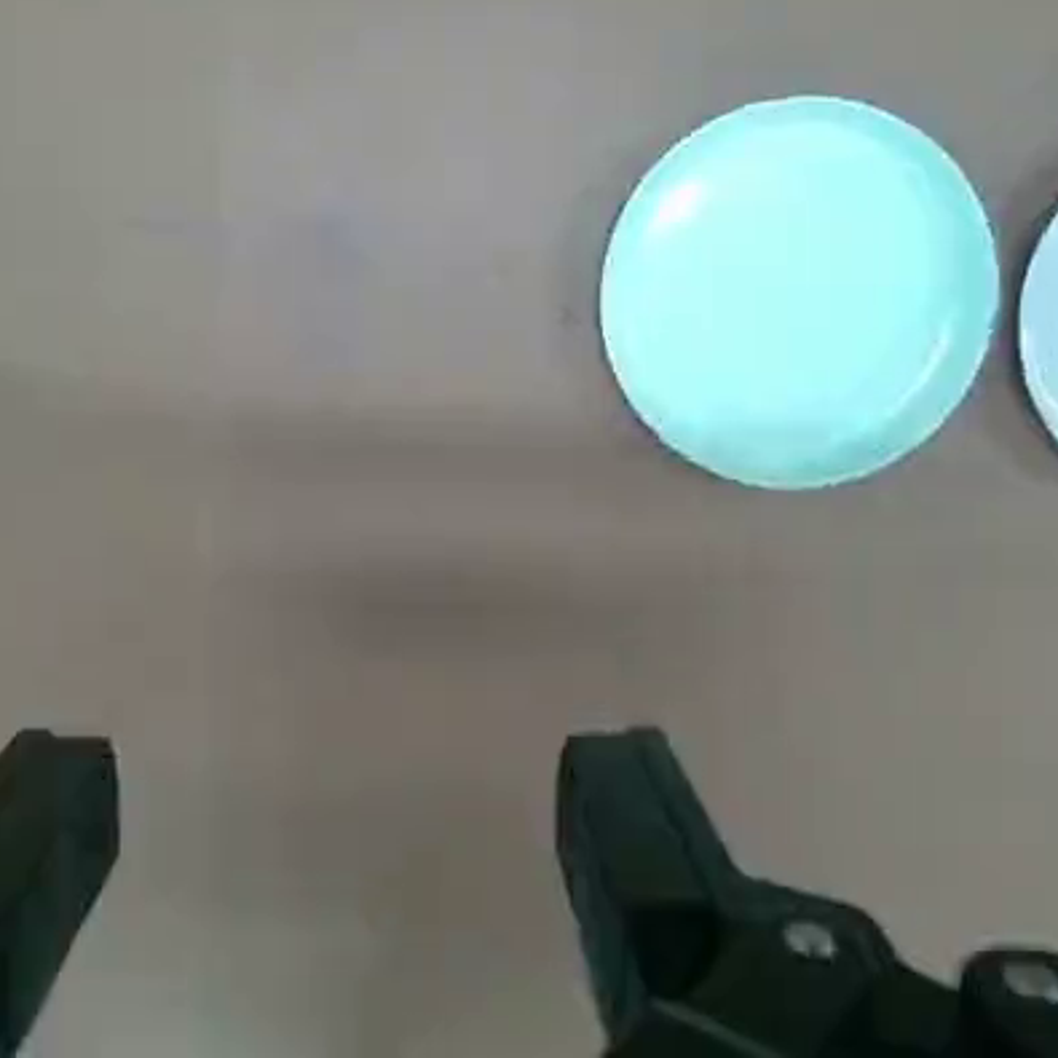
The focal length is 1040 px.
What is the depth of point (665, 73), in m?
0.494
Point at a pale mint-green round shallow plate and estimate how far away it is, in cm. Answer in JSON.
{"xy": [796, 301], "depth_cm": 50.3}
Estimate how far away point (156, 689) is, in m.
0.558
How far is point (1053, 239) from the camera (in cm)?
47.9
